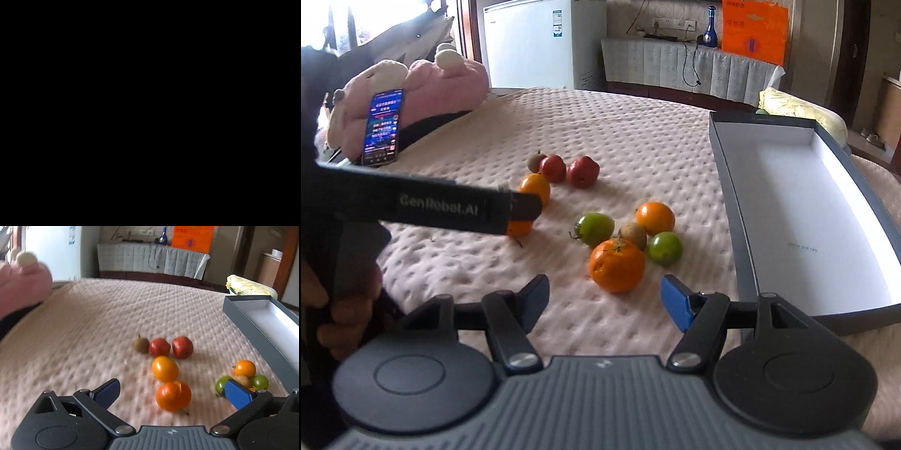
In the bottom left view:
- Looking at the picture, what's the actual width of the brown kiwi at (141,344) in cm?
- 2.6 cm
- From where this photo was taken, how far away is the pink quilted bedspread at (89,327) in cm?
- 29.1 cm
